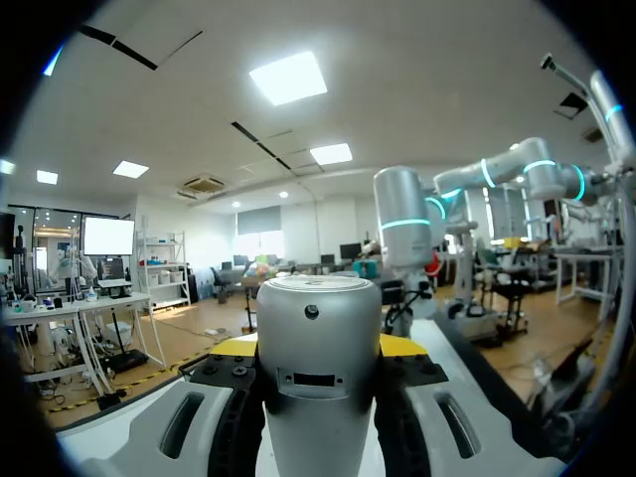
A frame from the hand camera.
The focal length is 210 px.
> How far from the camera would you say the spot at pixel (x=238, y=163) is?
That's 315.8 centimetres.
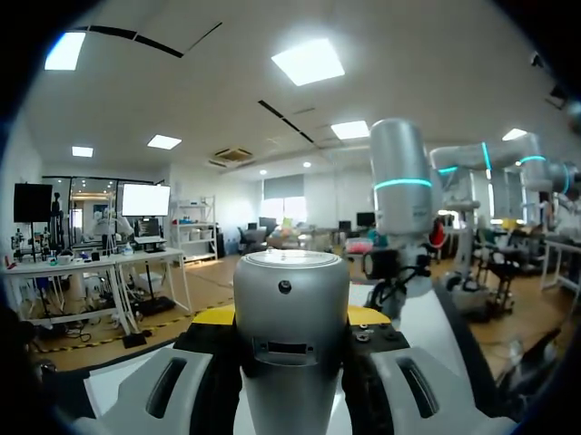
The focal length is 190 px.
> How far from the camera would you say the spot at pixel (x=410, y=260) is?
That's 23.0 centimetres.
